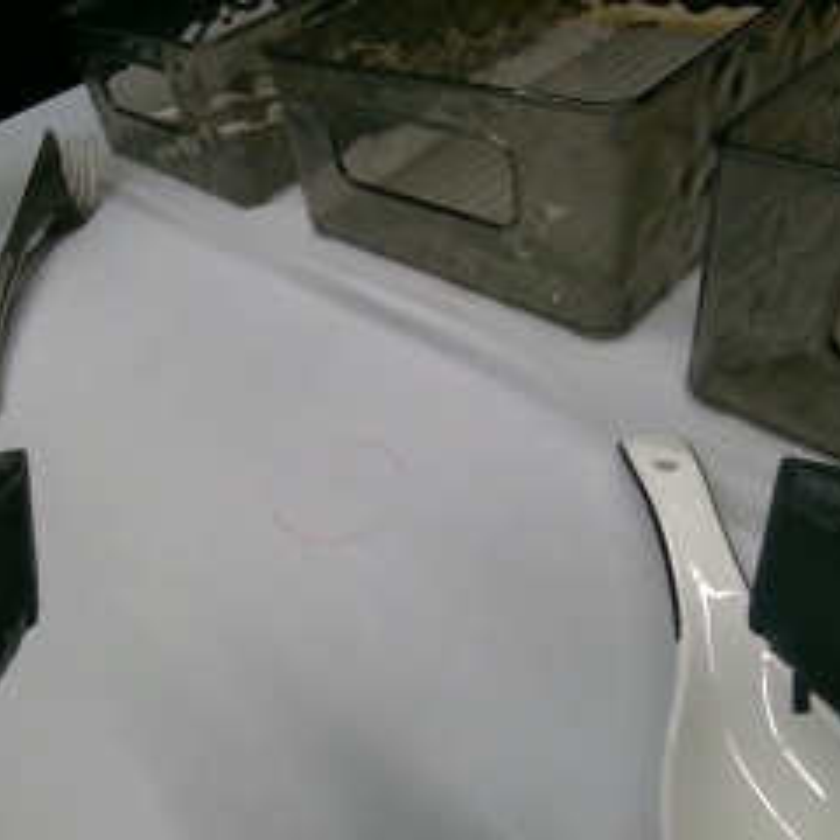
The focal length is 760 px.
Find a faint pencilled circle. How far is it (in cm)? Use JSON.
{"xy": [337, 491], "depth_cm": 22.2}
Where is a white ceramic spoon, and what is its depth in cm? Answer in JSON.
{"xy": [771, 775], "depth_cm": 14.3}
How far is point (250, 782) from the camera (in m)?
0.17
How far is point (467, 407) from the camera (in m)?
0.23
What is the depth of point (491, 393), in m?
0.24
